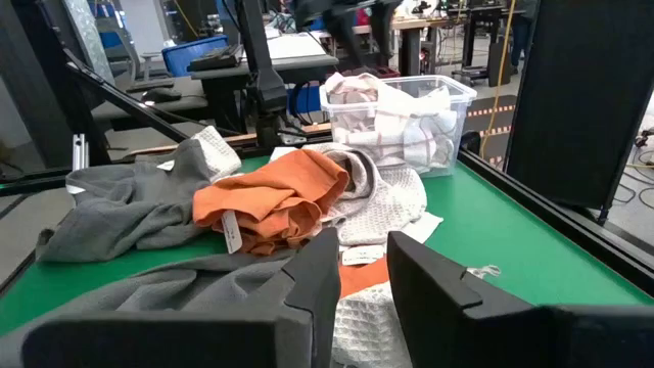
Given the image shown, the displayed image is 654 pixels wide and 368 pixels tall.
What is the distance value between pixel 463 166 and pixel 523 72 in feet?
4.93

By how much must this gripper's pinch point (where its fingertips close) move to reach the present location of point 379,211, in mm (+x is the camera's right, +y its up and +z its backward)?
(54, -16, -359)

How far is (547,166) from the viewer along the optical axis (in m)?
1.90

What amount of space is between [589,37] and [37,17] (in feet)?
6.75

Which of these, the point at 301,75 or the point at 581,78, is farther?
the point at 581,78

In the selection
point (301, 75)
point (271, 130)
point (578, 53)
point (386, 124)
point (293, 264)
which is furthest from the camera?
point (578, 53)

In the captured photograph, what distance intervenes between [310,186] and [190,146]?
0.29 metres

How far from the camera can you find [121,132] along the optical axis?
1.06 meters

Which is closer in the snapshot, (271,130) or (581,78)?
(271,130)

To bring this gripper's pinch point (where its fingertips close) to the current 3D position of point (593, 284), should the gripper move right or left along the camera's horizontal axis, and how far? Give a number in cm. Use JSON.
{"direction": "right", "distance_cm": 27.3}

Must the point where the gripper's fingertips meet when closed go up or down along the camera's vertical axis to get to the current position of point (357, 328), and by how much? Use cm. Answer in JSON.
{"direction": "down", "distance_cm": 8.7}

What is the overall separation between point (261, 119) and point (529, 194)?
54.4 cm

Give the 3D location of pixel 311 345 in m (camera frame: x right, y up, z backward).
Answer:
(-0.004, -0.028, -0.059)

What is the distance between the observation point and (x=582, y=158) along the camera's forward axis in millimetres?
1808

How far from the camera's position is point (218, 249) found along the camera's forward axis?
46.5 centimetres

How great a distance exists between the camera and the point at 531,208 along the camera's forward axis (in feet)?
1.61

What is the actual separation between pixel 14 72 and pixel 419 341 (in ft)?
10.49

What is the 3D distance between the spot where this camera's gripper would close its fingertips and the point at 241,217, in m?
0.31

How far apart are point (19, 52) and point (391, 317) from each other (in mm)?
3051

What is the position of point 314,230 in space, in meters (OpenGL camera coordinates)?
(-0.025, -0.057, -0.426)

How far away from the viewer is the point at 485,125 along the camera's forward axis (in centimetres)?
336.3

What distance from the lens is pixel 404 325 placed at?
0.289 ft

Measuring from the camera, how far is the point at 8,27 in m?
2.12

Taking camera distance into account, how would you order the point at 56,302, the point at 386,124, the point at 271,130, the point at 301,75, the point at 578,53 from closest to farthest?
the point at 56,302 → the point at 386,124 → the point at 271,130 → the point at 301,75 → the point at 578,53

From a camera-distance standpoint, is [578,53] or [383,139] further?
[578,53]

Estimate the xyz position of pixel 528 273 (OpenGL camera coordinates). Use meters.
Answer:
(0.225, -0.100, -0.379)

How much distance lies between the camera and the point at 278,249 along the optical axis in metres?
0.42
